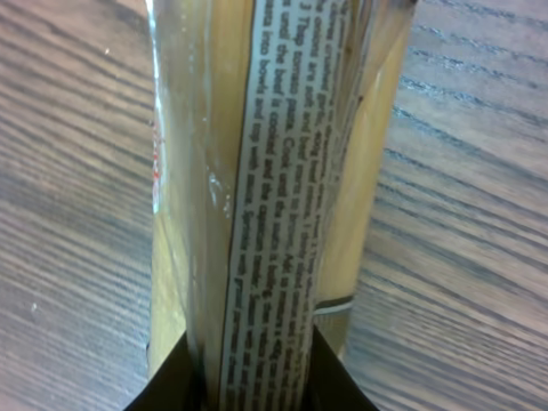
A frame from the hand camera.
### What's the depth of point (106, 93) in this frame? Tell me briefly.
Maybe 11.6 cm.

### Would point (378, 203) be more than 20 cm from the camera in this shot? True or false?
false

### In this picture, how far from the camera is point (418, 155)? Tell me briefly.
11.0 cm from the camera.

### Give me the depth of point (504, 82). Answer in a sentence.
Its depth is about 10.3 cm.

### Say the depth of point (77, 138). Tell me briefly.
12.0 cm from the camera.

